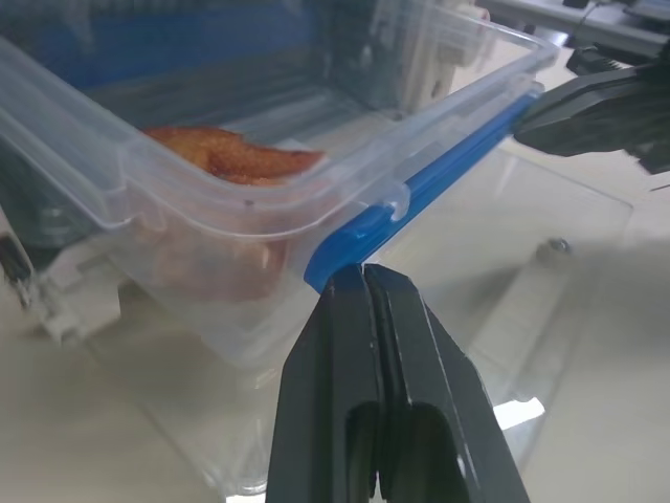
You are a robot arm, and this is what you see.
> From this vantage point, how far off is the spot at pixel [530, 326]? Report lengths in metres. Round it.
0.18
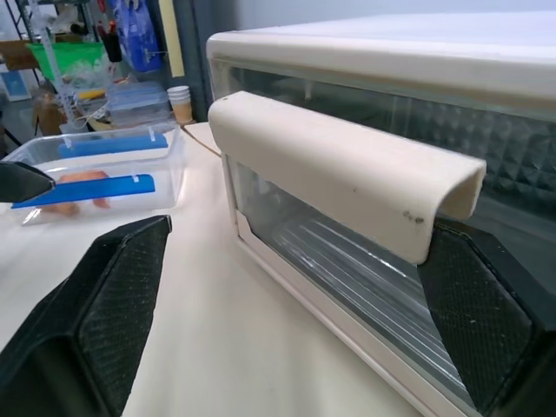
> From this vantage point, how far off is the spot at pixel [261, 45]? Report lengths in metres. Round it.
0.18
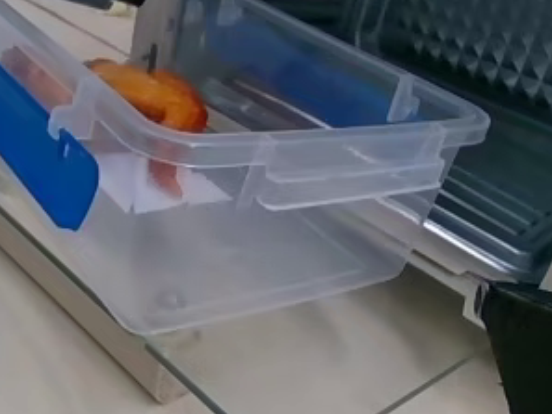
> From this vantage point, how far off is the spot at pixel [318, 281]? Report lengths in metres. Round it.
0.27
